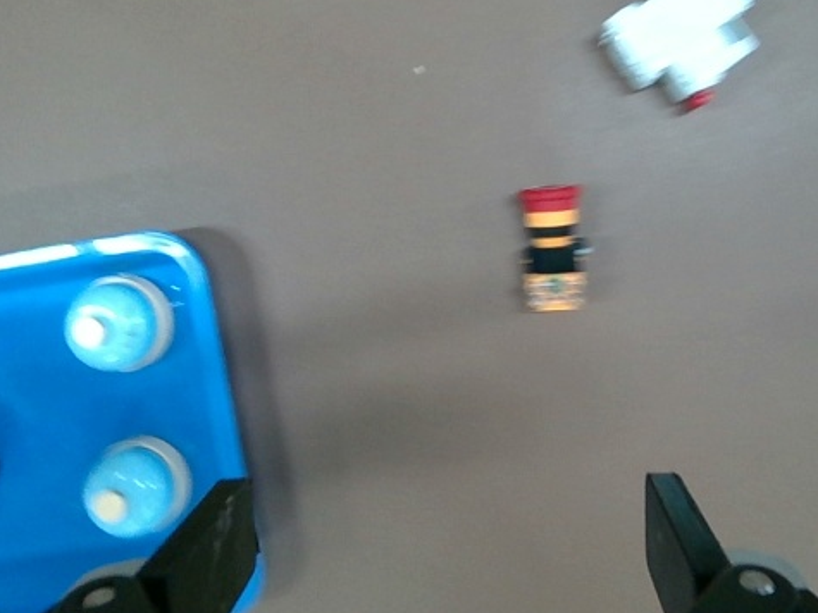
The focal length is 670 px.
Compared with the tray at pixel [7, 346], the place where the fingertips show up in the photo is lower.
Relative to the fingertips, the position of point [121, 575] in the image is lower.
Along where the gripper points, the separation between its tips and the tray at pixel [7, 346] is 11.9 in.
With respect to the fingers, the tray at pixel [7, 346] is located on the left.
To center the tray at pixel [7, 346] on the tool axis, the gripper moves 13.0 in left and 1.8 in down.
